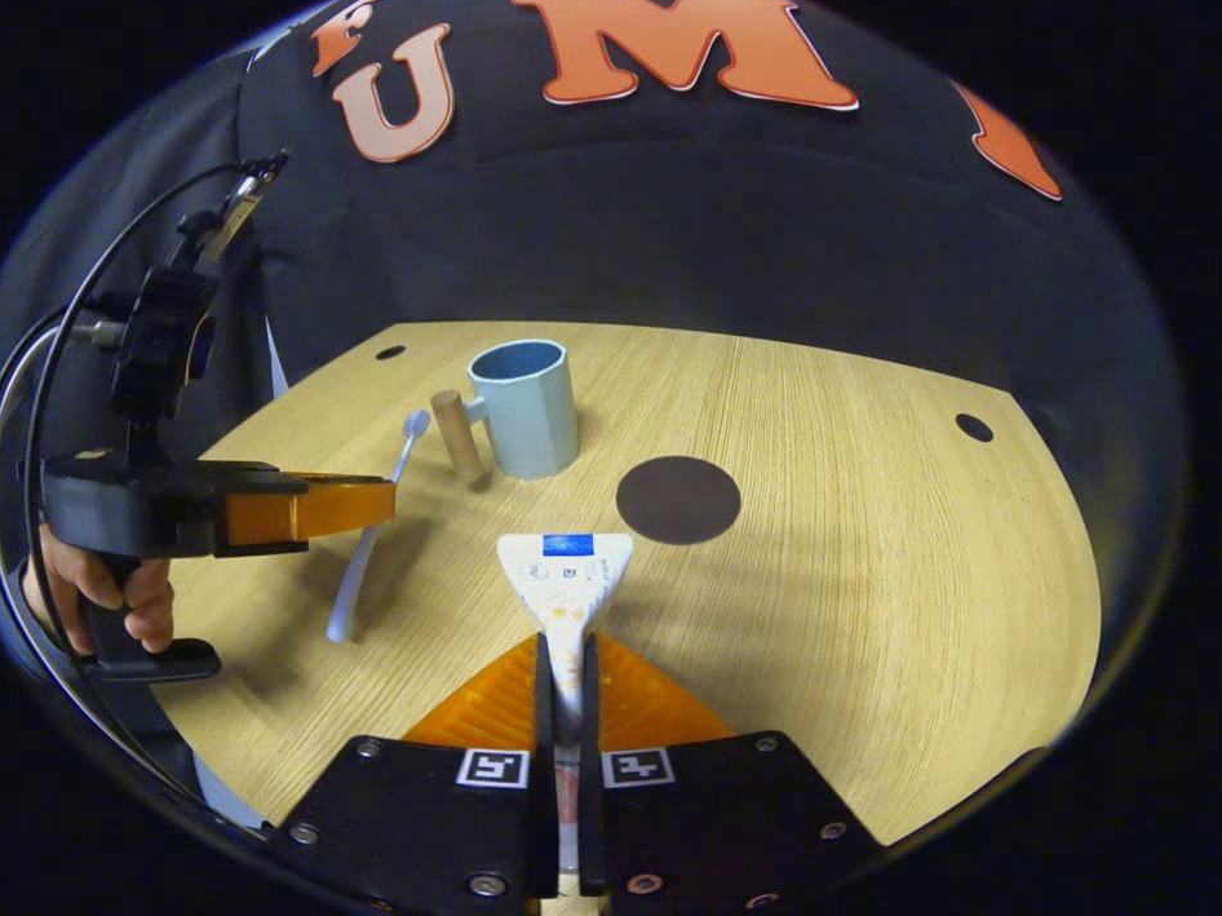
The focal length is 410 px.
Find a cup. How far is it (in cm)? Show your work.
Location: (536, 390)
Edges: (437, 422), (574, 402)
Span in the image = sqrt((574 - 437)^2 + (422 - 402)^2) = 138 px
Actual span: about 10.3 cm
Depth = focal length * actual span / span in the image = 410 * 10.3 / 138 = 30.6 cm
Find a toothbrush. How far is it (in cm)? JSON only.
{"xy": [346, 610], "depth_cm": 21.2}
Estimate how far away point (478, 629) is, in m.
0.229
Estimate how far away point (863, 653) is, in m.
0.167
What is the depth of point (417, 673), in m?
0.206
